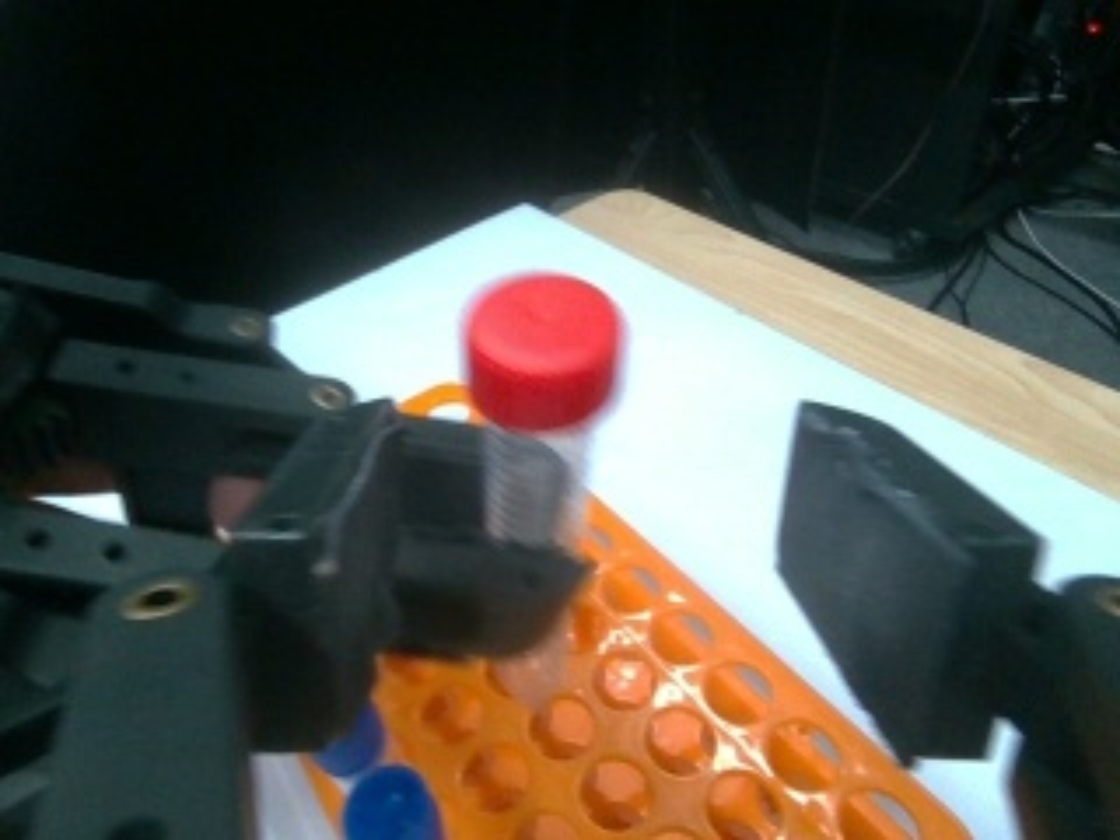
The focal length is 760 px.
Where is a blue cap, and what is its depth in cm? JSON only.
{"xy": [379, 792], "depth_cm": 13.5}
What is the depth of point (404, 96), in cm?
109.7
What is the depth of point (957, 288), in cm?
146.4
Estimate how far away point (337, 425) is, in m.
0.114
